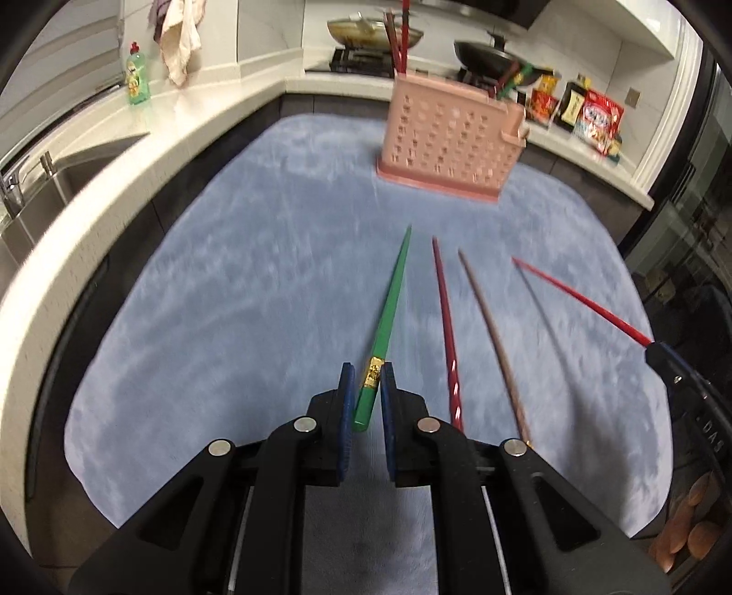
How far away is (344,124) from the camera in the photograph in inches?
18.31

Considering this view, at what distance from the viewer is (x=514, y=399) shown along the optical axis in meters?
0.194

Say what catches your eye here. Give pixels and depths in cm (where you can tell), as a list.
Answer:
- pink perforated utensil basket [451,137]: 29.2 cm
- hanging cloth [179,41]
- sink [50,182]
- brown chopstick [492,330]: 23.3 cm
- dark red chopstick [445,315]: 23.3 cm
- green chopstick [389,306]

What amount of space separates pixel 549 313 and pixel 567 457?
0.152 meters

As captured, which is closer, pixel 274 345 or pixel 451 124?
pixel 274 345

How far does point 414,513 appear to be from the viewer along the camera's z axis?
0.141 meters

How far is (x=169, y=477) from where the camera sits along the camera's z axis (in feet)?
0.413

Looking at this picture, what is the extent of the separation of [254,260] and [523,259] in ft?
0.975

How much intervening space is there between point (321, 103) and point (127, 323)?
2.229 ft

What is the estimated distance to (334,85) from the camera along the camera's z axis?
0.554m

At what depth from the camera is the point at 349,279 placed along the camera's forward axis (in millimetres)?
243

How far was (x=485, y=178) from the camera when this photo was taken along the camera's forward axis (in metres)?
0.344

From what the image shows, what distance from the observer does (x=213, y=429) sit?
0.154 metres

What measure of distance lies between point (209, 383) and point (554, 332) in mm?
316

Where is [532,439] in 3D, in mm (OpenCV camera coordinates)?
(133, 115, 177)

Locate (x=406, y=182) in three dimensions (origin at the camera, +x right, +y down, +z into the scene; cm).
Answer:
(5.3, -15.3, 35.2)

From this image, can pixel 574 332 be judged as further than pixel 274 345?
Yes

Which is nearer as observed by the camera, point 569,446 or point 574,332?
point 569,446
